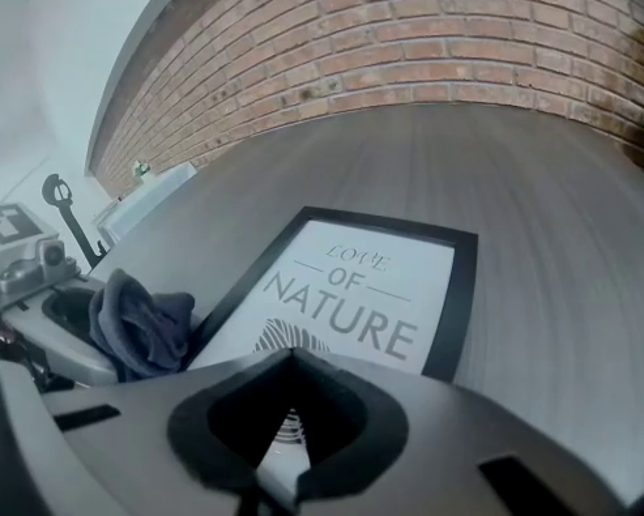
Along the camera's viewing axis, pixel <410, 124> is 34.4 cm out.
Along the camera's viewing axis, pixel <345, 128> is 41.7 cm out.
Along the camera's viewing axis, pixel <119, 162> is 125.5 cm out.
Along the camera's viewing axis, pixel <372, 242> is 15.3 cm out.
